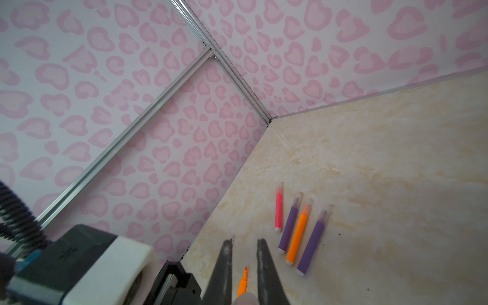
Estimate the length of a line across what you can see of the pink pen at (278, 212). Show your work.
Real size ≈ 13.8 cm
Edge pixels: (278, 232), (279, 182)
Size in pixels = √((279 − 278)² + (232 − 182)²) = 50 px
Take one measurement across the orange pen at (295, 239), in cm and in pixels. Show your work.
Real size ≈ 13.9 cm
Edge pixels: (288, 264), (309, 198)
Size in pixels = √((309 − 288)² + (264 − 198)²) = 69 px
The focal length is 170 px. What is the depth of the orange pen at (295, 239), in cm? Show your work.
Depth = focal length × real size / size in pixels = 170 × 13.9 / 69 = 34.2 cm
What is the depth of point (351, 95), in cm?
53.9
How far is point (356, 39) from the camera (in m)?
0.427
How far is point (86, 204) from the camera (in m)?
0.541
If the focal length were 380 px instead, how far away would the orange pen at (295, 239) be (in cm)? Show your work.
Depth = focal length × real size / size in pixels = 380 × 13.9 / 69 = 76.6 cm
